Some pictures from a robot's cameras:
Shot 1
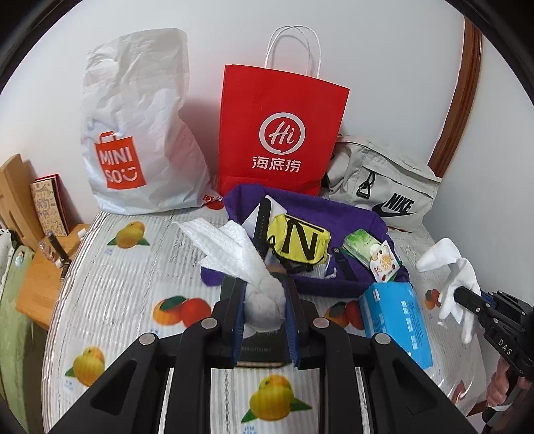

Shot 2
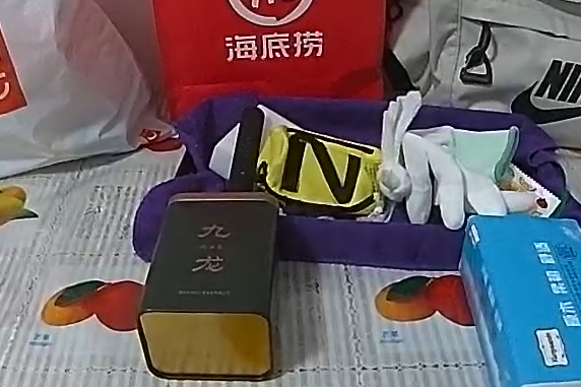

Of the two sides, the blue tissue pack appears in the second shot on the right.
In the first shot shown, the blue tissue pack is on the right.
